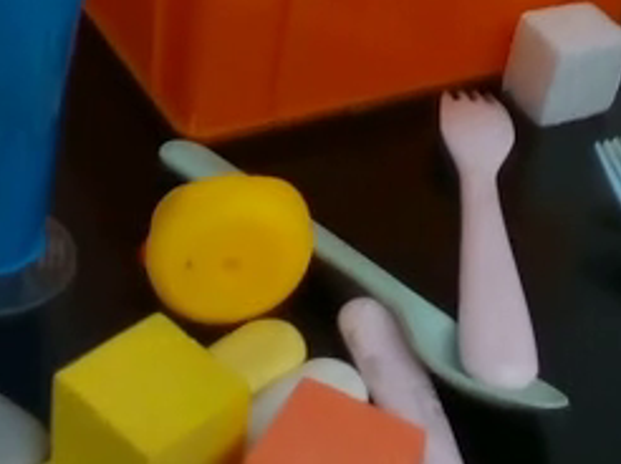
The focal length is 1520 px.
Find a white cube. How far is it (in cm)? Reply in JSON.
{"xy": [566, 61], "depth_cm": 55.2}
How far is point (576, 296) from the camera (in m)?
0.487
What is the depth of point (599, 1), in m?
0.595
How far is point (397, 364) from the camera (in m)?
0.443
